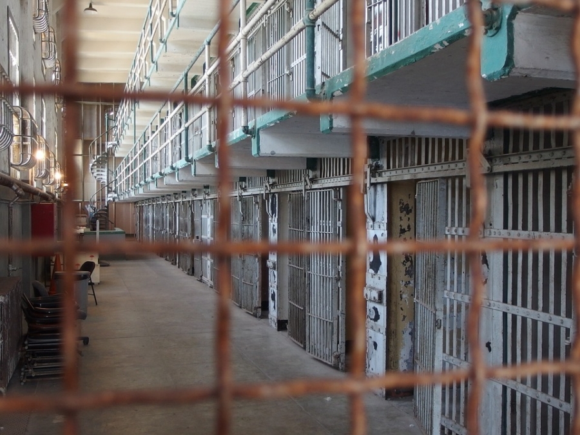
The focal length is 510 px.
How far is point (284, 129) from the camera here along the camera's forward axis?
5.09 metres

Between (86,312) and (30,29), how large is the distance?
17.4 feet

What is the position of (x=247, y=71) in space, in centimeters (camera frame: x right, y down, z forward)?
(-41, -139, 488)

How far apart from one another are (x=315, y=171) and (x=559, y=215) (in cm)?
398

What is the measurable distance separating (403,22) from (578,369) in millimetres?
2830

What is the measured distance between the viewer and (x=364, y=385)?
104cm

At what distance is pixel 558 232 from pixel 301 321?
4710mm

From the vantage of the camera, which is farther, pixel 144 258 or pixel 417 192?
pixel 144 258

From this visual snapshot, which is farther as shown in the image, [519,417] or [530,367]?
[519,417]

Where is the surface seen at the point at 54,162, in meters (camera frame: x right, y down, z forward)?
(-5.74, -1.34, 12.45)

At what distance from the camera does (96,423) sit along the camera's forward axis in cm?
477

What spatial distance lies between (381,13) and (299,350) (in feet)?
15.7

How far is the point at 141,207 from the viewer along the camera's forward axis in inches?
1043

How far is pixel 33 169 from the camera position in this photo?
9.54 metres

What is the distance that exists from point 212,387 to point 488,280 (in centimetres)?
317

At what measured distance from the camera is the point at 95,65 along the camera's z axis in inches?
778

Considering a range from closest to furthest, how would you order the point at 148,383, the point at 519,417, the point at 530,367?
the point at 530,367 → the point at 519,417 → the point at 148,383

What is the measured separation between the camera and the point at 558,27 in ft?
6.89

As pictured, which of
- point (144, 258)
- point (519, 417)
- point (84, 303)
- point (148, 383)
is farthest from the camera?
point (144, 258)

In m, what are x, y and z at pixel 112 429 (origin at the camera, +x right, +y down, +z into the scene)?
(-1.61, 1.92, 4.63)

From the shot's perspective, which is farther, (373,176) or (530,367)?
(373,176)

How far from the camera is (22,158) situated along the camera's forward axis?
7012 millimetres

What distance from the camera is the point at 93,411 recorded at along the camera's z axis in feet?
16.7
